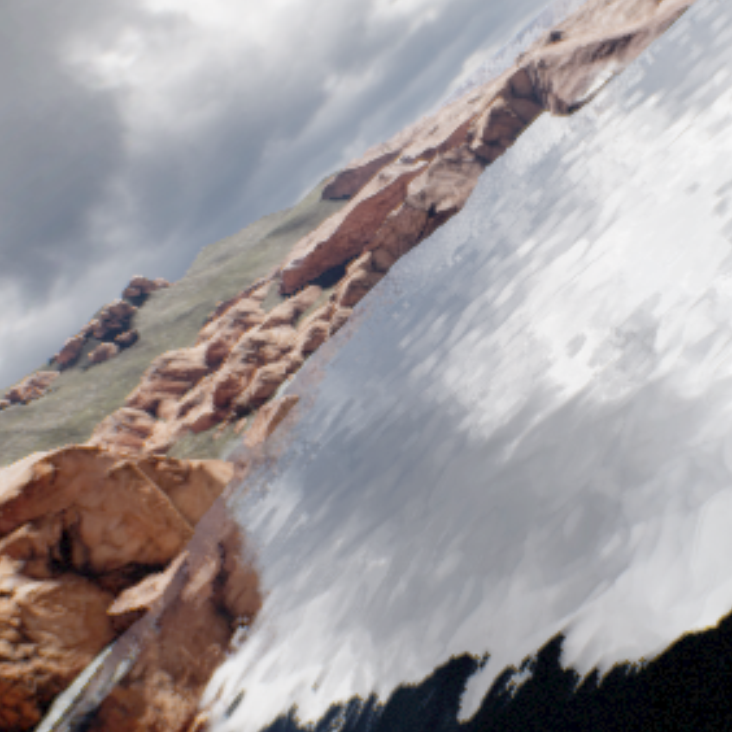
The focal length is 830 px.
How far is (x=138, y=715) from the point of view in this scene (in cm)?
7604

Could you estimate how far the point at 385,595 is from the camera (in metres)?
55.8

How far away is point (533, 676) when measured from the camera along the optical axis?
124 ft

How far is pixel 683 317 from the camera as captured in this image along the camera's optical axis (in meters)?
51.0

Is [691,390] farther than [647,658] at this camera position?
Yes

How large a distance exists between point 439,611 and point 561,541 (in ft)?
29.7

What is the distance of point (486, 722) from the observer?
3810cm

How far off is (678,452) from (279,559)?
45.6 metres

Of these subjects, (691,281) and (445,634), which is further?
(691,281)

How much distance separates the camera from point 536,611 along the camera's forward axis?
135 ft

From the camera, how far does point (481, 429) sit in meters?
63.7

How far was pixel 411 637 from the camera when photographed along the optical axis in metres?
49.1

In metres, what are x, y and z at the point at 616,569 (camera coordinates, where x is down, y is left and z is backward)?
(9.52, -11.94, -38.32)

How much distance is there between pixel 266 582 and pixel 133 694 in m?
16.7

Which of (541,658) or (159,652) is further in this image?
(159,652)

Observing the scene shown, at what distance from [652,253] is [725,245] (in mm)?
9355

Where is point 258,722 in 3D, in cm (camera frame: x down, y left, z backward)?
(2254, 619, -5676)

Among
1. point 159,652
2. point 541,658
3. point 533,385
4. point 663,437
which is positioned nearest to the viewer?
point 541,658

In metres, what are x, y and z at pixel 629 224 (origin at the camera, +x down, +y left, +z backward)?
(-12.90, -24.31, -72.22)

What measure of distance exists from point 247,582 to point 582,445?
4116cm

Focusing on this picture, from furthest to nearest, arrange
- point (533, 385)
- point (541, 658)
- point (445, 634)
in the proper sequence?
1. point (533, 385)
2. point (445, 634)
3. point (541, 658)

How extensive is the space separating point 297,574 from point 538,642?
35.0 m

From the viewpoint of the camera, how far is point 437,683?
43.5m
